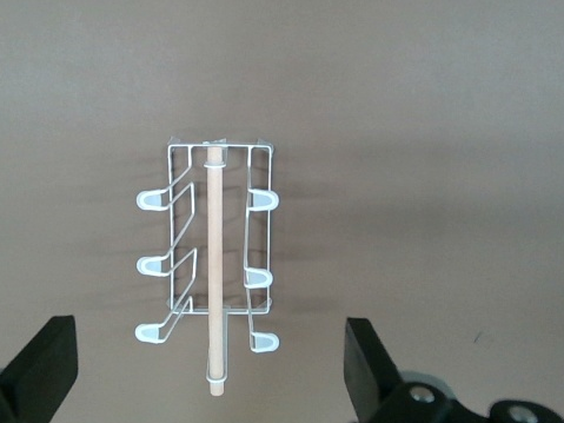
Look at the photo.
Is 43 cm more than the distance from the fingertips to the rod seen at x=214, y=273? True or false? true
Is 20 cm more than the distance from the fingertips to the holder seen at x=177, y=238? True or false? false
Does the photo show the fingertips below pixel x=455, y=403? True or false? false
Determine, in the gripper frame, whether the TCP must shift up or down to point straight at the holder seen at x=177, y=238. down
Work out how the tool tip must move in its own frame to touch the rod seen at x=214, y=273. left: 1.3 cm; down: 5.8 cm; forward: 26.8 cm
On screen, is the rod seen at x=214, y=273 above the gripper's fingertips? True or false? true
